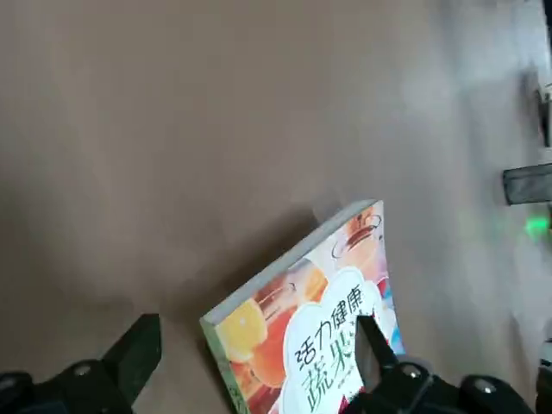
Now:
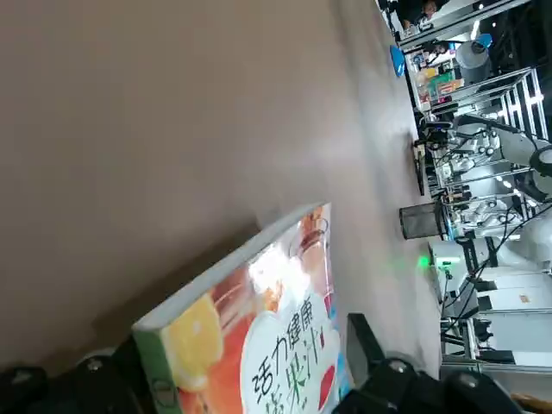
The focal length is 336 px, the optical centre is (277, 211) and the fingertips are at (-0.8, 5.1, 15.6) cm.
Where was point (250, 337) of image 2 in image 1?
[292, 323]
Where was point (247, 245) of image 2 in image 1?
[290, 252]
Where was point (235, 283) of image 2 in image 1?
[276, 286]
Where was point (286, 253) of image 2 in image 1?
[330, 253]
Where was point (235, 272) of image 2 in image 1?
[275, 279]
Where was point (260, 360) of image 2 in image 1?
[303, 339]
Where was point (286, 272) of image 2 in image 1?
[330, 269]
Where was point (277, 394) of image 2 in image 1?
[320, 363]
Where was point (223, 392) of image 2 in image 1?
[267, 362]
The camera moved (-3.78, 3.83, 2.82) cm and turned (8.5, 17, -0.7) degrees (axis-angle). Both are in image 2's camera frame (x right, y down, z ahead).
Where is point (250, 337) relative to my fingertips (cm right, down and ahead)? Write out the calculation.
Match in image 1: (292, 323)
Lens distortion: small
Without the rotation = (292, 323) rotated by (-8.5, -17, 0.7) degrees = (186, 387)
Disparity in x = 186 - 250 = -64 px
Pixels from centre = 186 - 277 = -91 px
Depth = (focal length * move right - pixels from centre * move ahead) / disparity = (336 * (-3.78) - (-91) * 2.82) / (-64) = (-1270.08 - (-256.62)) / (-64) = -1013.46 / (-64) = 15.8 cm
Right of the camera = (x - centre x) * depth / focal length = (250 - 277) * 15.8 / 336 = -1.3 cm
Down from the camera = (y - centre y) * depth / focal length = (337 - 211) * 15.8 / 336 = 5.9 cm
From the fingertips = (right, down, depth) - fingertips = (-1.3, 5.9, 15.8) - (-0.8, 5.1, 15.6) = (-0.5, 0.8, 0.2) cm
Is that point where the fingertips would close? yes
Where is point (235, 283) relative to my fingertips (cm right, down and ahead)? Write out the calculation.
Match in image 1: (276, 286)
Lens distortion: small
Without the rotation = (276, 286) rotated by (-8.5, -17, 0.7) degrees = (169, 345)
Disparity in x = 169 - 235 = -66 px
Pixels from centre = 169 - 277 = -108 px
Depth = (focal length * move right - pixels from centre * move ahead) / disparity = (336 * (-3.78) - (-108) * 2.82) / (-66) = (-1270.08 - (-304.56)) / (-66) = -965.52 / (-66) = 14.6 cm
Right of the camera = (x - centre x) * depth / focal length = (235 - 277) * 14.6 / 336 = -1.8 cm
Down from the camera = (y - centre y) * depth / focal length = (283 - 211) * 14.6 / 336 = 3.1 cm
From the fingertips = (right, down, depth) - fingertips = (-1.8, 3.1, 14.6) - (-0.8, 5.1, 15.6) = (-1.0, -2.0, -1.0) cm
Is that point where the fingertips would close? no
